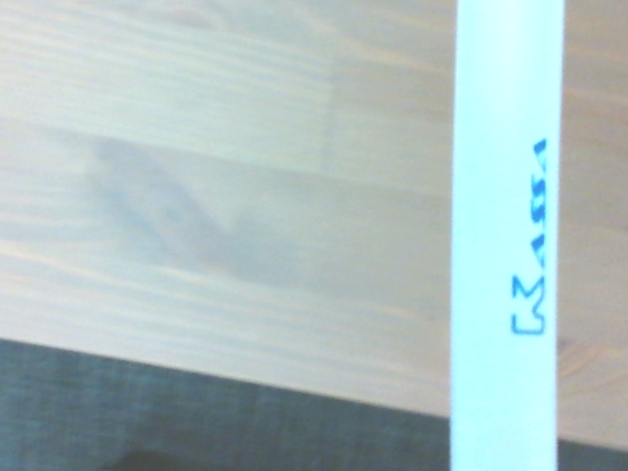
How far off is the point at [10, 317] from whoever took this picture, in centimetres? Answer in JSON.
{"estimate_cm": 36.8}
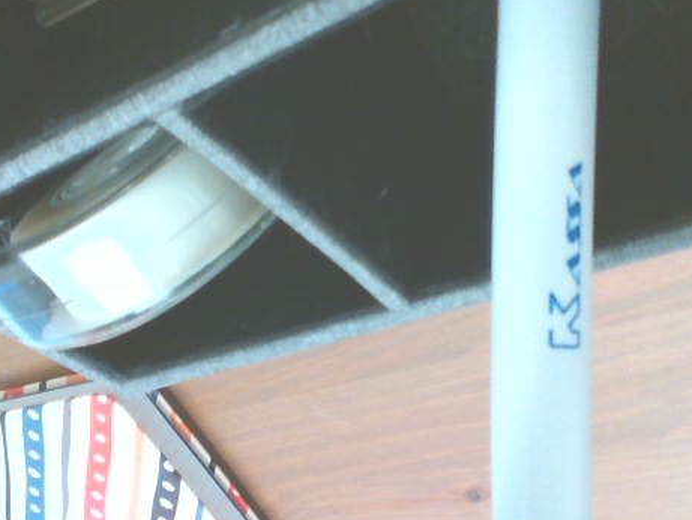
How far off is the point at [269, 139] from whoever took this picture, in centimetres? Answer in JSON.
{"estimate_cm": 16.1}
